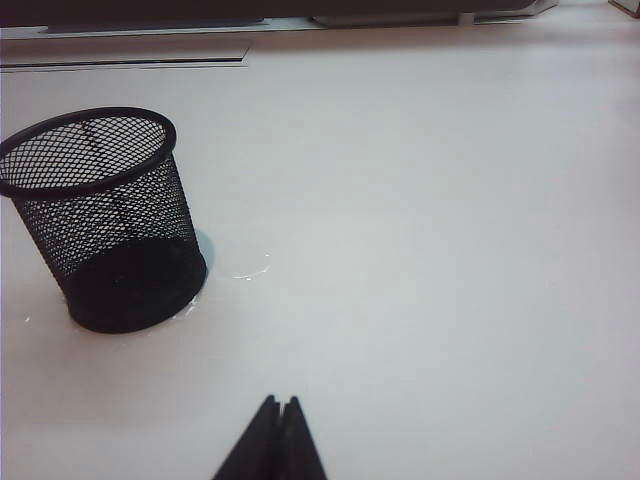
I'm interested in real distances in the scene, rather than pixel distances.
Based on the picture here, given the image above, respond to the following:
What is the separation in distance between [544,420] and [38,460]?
0.233 m

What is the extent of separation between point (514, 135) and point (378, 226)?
18.8 cm

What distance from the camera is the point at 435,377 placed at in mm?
232

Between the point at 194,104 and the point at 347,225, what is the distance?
274mm

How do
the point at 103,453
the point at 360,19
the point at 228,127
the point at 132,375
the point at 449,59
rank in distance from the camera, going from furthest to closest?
the point at 360,19 → the point at 449,59 → the point at 228,127 → the point at 132,375 → the point at 103,453

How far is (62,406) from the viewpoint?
8.94 inches

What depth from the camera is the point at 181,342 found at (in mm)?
255

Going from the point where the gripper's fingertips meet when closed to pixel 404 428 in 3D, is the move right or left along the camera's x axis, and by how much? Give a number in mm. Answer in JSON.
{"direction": "right", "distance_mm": 46}

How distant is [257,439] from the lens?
0.272ft

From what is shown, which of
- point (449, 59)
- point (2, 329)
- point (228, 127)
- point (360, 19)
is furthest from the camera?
point (360, 19)

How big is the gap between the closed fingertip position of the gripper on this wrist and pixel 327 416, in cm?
13.2

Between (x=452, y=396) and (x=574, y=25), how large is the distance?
26.26 inches

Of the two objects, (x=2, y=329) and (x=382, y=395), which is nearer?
(x=382, y=395)

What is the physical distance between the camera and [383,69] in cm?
56.4

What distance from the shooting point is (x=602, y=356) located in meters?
0.238

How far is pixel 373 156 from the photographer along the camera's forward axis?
40.4 centimetres

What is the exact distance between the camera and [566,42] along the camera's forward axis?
2.017 ft

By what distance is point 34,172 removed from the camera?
0.238 meters

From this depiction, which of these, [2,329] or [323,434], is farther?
[2,329]

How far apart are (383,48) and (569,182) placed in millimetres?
358

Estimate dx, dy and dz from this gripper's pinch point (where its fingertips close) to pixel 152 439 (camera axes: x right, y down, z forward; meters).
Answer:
(-0.072, 0.056, 0.117)

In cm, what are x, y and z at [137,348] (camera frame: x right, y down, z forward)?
(-10.4, 6.1, 25.3)

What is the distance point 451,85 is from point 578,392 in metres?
0.386

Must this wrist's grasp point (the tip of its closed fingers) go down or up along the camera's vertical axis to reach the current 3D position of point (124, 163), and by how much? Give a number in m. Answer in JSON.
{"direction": "up", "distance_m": 0.081}

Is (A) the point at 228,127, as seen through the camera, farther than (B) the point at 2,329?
Yes

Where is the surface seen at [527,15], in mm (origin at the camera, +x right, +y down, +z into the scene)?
(315, -348, 713)

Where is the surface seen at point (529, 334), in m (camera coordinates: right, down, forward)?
(0.112, 0.053, 0.251)
